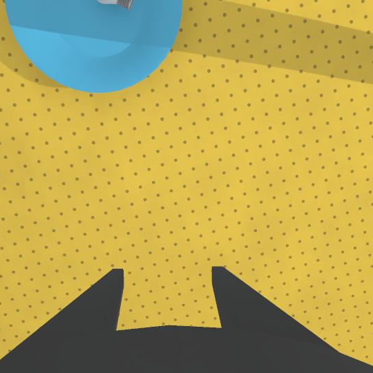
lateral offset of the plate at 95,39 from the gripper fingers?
I'd say 6.5cm to the left.
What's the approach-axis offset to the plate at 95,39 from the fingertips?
21.3cm in the pointing direction.
